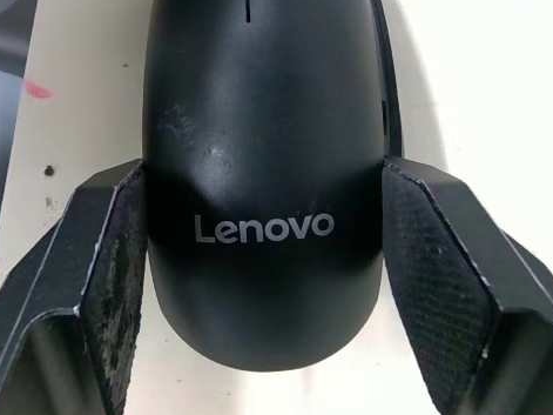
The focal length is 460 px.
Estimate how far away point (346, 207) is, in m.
0.087
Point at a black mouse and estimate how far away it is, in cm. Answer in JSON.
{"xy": [264, 138], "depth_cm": 8.7}
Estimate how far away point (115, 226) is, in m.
0.071
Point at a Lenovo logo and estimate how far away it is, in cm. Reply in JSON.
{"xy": [228, 232], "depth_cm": 8.5}
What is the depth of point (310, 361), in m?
0.091
